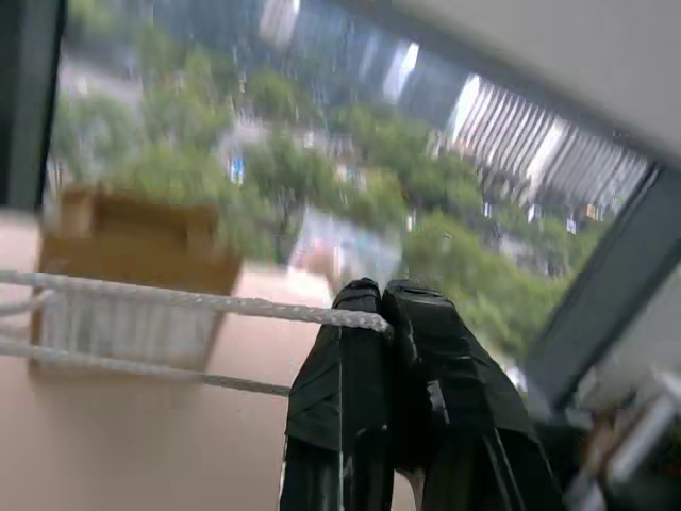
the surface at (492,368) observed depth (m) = 0.06
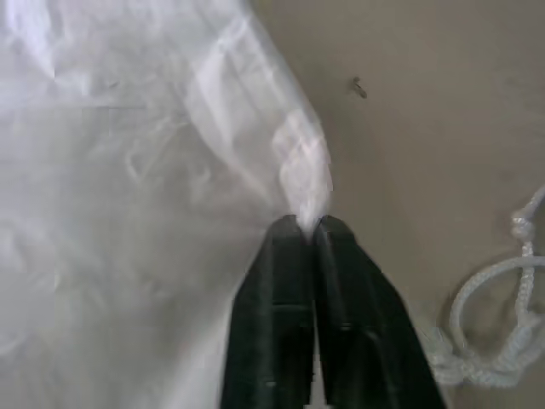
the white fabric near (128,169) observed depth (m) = 0.10
